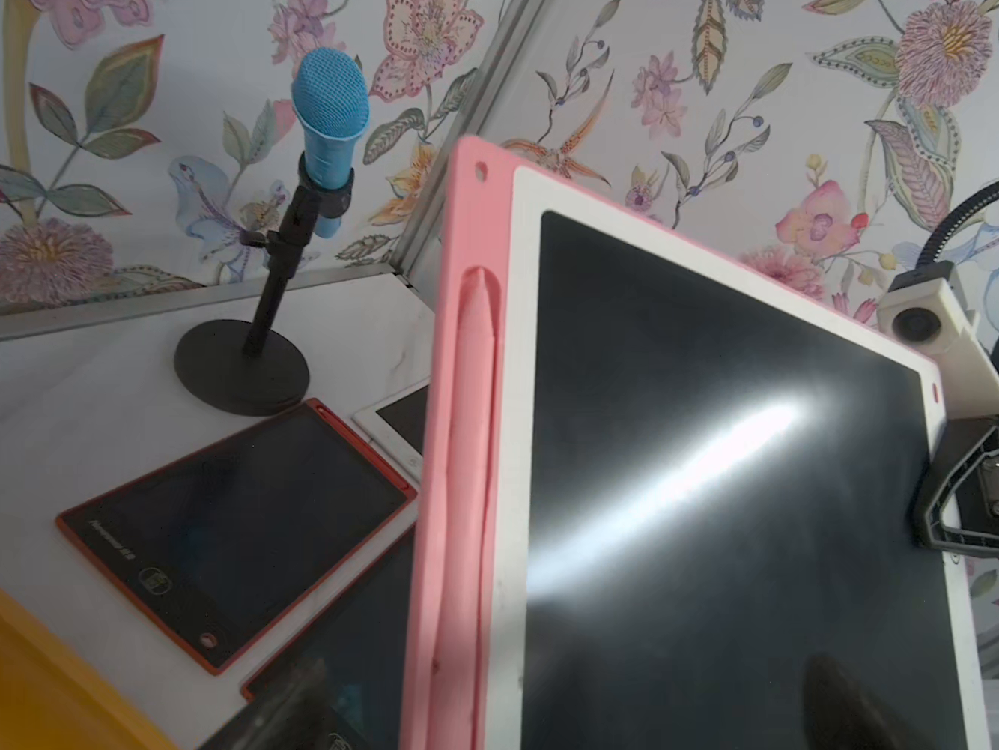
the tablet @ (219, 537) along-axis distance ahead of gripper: 0.228 metres
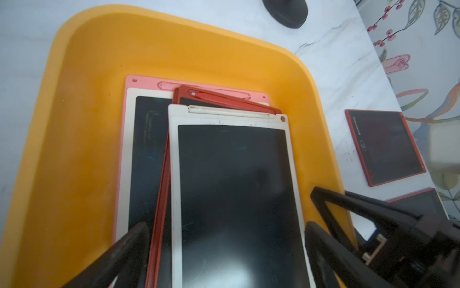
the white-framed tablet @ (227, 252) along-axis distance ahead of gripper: 0.027 metres
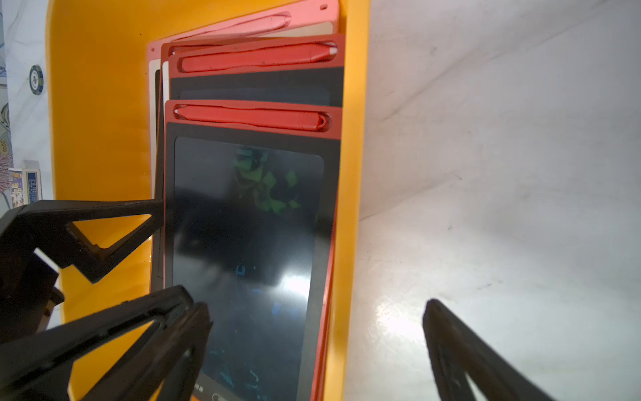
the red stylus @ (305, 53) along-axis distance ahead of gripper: 0.073 metres
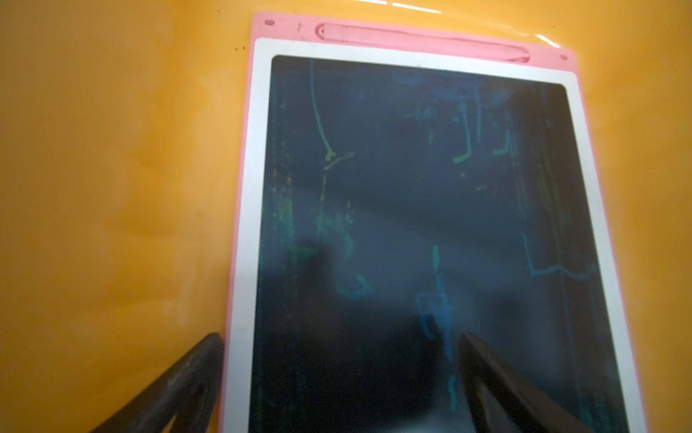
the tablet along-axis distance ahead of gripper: 0.036 metres
